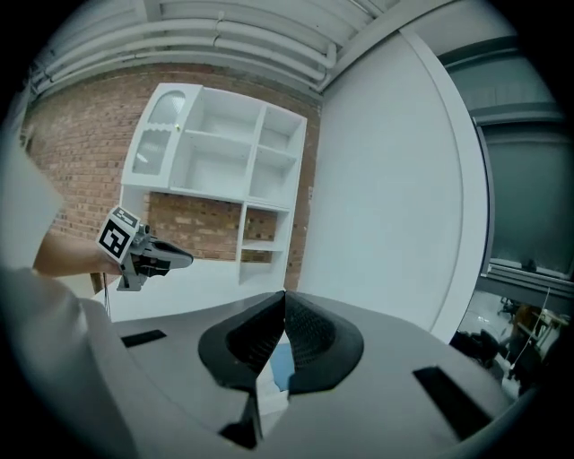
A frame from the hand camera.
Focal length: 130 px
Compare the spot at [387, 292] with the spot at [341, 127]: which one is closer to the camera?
spot at [387, 292]
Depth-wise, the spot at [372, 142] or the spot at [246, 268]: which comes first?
spot at [372, 142]
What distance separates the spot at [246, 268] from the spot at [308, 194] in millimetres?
848
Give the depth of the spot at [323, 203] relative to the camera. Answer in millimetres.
1091
